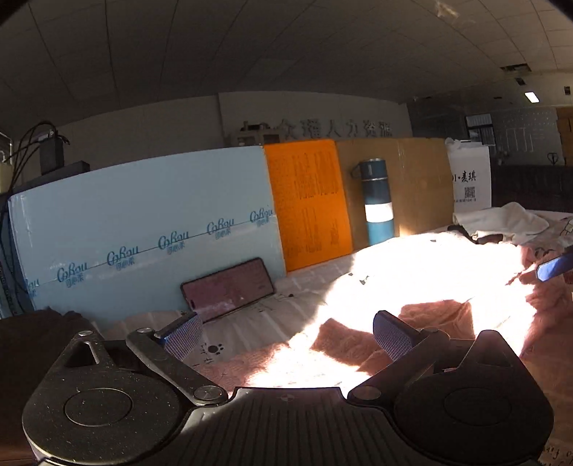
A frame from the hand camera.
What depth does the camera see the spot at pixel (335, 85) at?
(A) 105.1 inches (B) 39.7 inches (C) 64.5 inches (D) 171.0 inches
(D) 171.0 inches
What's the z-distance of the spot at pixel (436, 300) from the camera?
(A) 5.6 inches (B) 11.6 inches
(B) 11.6 inches
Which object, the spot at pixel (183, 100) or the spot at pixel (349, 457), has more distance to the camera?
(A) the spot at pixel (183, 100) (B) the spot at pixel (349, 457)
(A) the spot at pixel (183, 100)
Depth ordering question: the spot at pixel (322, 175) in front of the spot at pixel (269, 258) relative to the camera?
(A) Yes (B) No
(B) No
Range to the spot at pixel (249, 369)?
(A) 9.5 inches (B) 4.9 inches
(A) 9.5 inches
